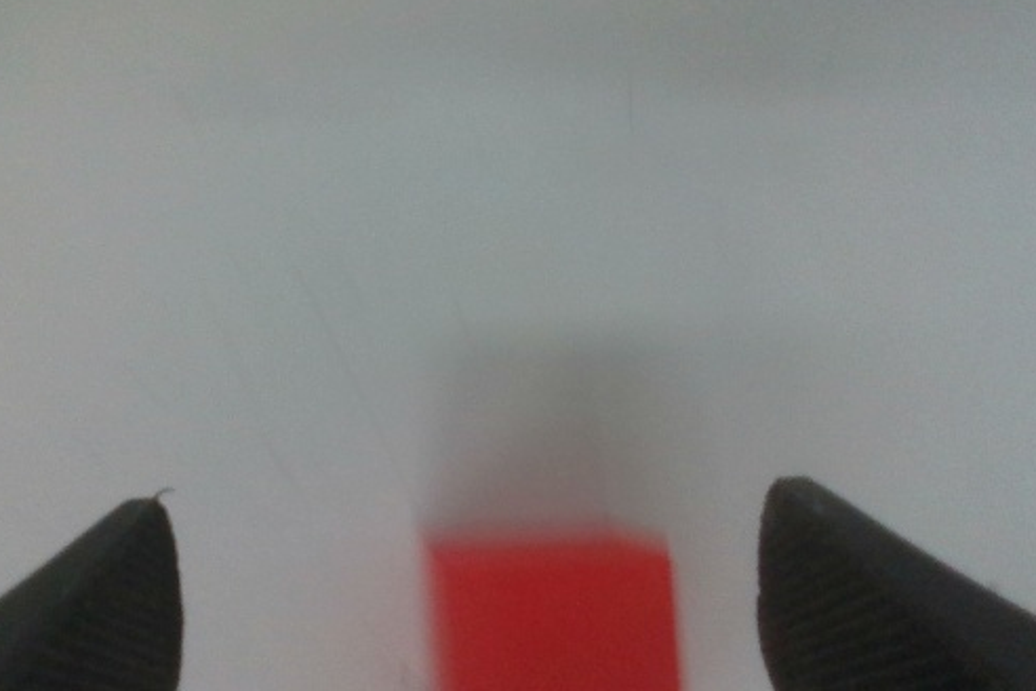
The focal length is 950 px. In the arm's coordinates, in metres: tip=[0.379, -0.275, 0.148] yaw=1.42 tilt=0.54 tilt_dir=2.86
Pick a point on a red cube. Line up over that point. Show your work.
Red cube: pixel (552, 607)
Where the gripper would land: (433, 502)
Offset right in the image ≈ 0.023 m
Offset up in the image ≈ -0.022 m
Image right, in the arm's axes = (cos(yaw), sin(yaw)) = (cos(1.42), sin(1.42)) = (0.150, 0.989)
Image up, in the arm's axes = (-sin(yaw), cos(yaw)) = (-0.989, 0.150)
Move = offset right * image right + offset up * image up = 0.023 * (0.150, 0.989) + (-0.022) * (-0.989, 0.150) = (0.025, 0.019) m
New position = tip + move = (0.379, -0.275) + (0.025, 0.019) = (0.404, -0.256) m
Distance to move = sqrt(0.025^2 + 0.019^2) = 0.031 m
Lined up before the move (within 0.02 m)? 0.031 >= 0.02, so no
